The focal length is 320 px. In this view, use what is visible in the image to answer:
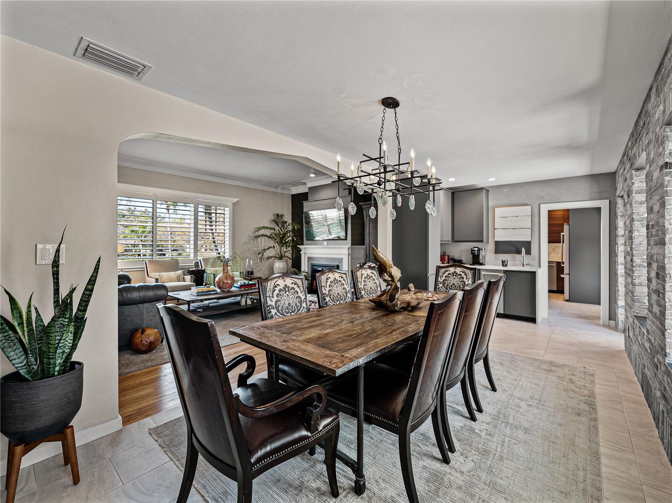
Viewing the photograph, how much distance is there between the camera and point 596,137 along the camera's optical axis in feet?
11.3

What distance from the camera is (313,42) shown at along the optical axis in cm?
185

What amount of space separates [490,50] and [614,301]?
484 centimetres

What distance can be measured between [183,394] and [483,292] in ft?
5.84

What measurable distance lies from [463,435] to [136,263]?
19.4 ft

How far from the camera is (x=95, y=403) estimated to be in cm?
206

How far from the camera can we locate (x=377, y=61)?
2.02 m

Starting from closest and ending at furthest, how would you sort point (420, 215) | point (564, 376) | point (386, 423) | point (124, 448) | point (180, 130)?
point (386, 423) → point (124, 448) → point (180, 130) → point (564, 376) → point (420, 215)

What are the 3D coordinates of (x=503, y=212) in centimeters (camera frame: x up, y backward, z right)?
(76, -611, 320)

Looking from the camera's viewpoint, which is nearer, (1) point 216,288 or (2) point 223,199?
(1) point 216,288

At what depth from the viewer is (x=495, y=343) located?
4094mm

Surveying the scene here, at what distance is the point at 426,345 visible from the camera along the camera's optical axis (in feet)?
4.64

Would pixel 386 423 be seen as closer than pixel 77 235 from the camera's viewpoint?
Yes

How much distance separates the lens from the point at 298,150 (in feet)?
12.0

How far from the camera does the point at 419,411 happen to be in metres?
1.58

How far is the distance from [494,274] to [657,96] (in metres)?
3.81

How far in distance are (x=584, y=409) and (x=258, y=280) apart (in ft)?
8.75

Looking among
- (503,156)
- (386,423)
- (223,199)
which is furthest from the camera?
(223,199)

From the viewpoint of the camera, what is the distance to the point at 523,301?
17.2 feet

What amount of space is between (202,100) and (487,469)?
10.5 ft

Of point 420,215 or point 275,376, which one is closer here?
point 275,376

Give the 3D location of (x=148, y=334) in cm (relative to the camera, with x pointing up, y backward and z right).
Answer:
(-96, -365, -214)

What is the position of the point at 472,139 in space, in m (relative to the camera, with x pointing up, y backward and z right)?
(1.24, -3.52, 1.51)
